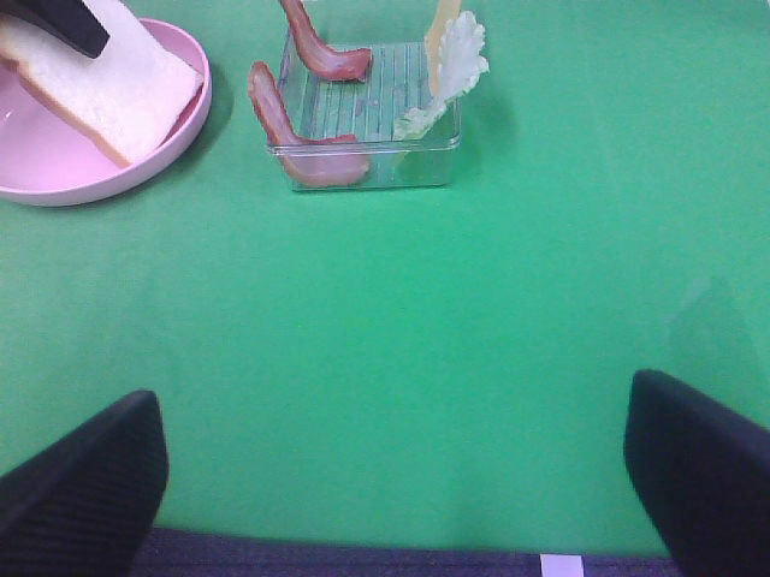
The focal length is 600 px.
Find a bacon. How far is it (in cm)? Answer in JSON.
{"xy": [332, 65], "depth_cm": 50.5}
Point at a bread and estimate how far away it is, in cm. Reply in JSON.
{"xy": [124, 99], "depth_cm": 47.0}
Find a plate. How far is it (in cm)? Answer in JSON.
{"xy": [52, 167], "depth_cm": 46.9}
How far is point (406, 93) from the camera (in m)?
0.494
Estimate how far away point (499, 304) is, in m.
0.375
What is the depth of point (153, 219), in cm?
43.9
